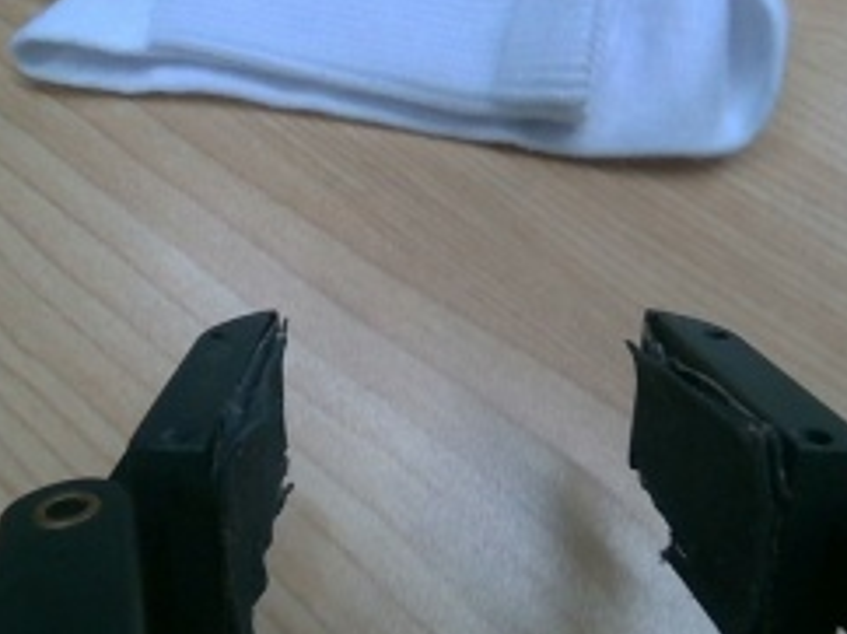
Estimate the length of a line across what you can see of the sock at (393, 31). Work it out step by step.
Actual span: about 17.1 cm
Opposite edges: (19, 31), (785, 31)
Span in the image = 785 - 19 = 766 px
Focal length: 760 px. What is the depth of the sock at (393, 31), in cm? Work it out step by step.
Distance from the camera = focal length * actual span / span in the image = 760 * 17.1 / 766 = 17.0 cm
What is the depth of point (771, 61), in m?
0.163
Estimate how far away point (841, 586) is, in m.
0.073
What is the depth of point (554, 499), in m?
0.131
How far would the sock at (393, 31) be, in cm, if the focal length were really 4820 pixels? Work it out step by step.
Distance from the camera = focal length * actual span / span in the image = 4820 * 17.1 / 766 = 107.6 cm
